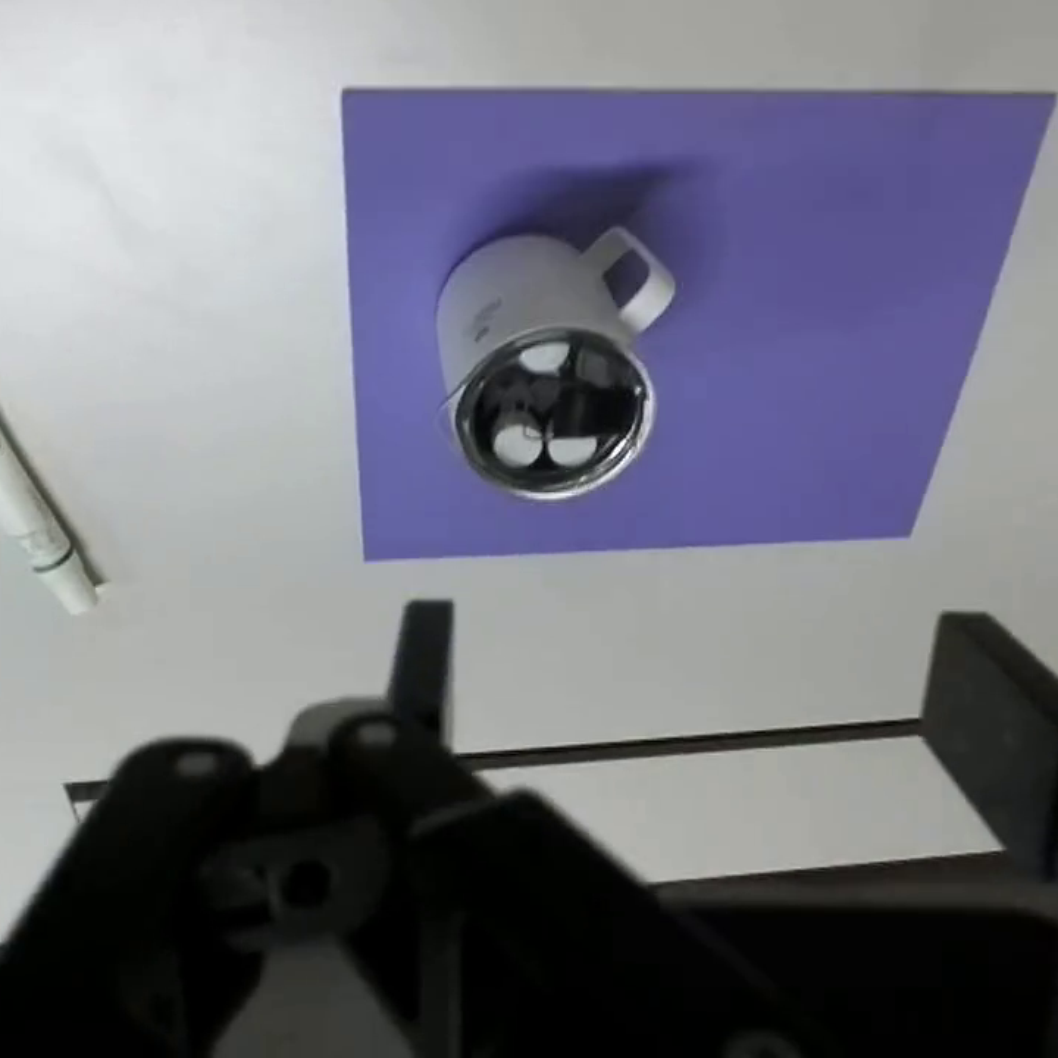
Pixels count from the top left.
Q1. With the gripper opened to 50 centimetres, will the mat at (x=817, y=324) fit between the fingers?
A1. yes

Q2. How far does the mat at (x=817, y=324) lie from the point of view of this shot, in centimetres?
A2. 55.4 centimetres

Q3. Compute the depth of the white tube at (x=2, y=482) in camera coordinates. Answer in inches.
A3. 21.0 inches

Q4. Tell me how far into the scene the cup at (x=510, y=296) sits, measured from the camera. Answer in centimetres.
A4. 45.1 centimetres

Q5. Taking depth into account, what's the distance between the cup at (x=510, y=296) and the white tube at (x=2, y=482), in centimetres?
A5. 27.5 centimetres

